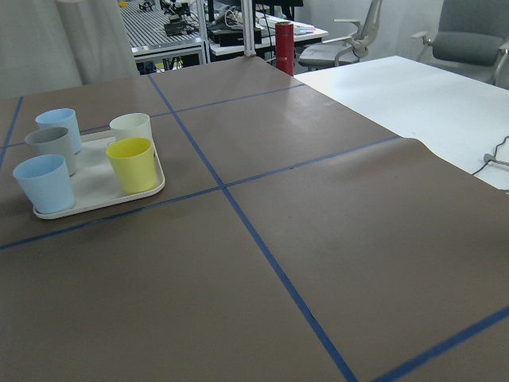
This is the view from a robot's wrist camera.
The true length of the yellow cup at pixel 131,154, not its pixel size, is 0.099 meters.
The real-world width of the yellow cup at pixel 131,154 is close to 0.067 meters.
